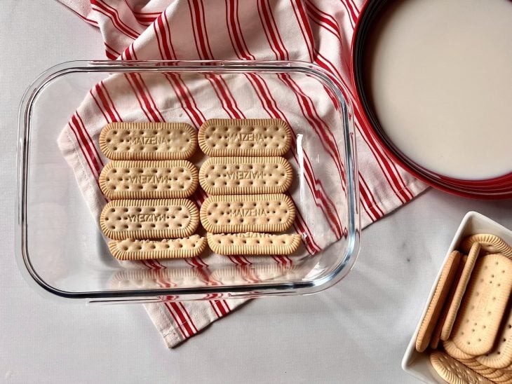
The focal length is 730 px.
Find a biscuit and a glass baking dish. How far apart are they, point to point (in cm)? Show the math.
Biscuit: at (437, 301), depth ≈ 41.8 cm
Glass baking dish: at (189, 100), depth ≈ 45.7 cm
Difference in the image plane ≈ 18.7 cm
Depth difference = 45.7 - 41.8 = 3.9 cm
Total distance = √(difference in the image plane² + depth difference²) = √(18.7² + 3.9²) = 19.1 cm
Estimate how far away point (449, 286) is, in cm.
42.7
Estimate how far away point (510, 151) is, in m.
0.430
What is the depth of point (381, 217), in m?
0.452
